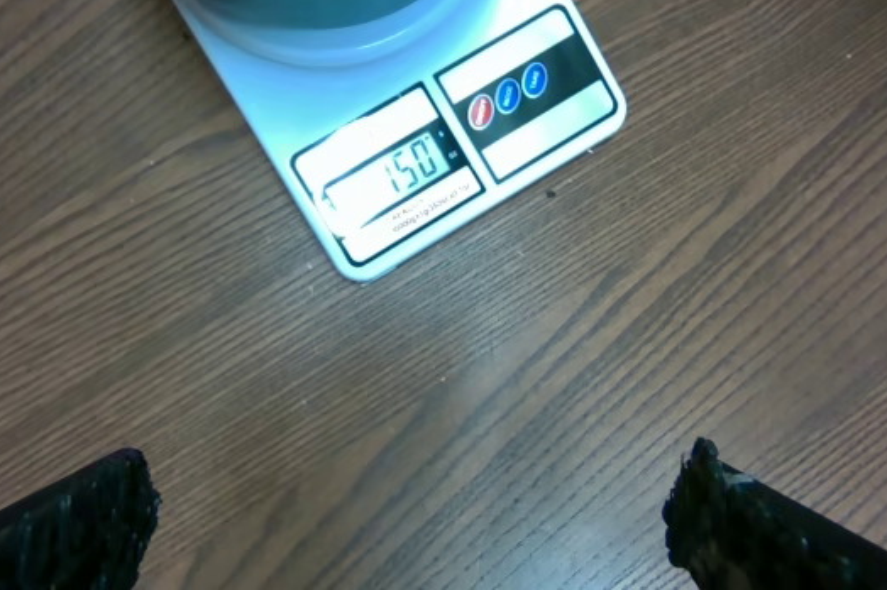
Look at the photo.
Question: What's the left-right separation from the fingertips to the white kitchen scale at (408, 134) in meters?
Answer: 0.006 m left

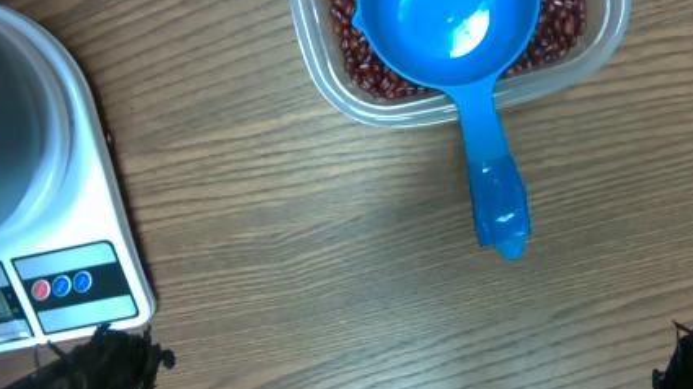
Question: What's the left-right separation from the fingertips to the scale at (49, 280) in meters?
Answer: 0.233 m left

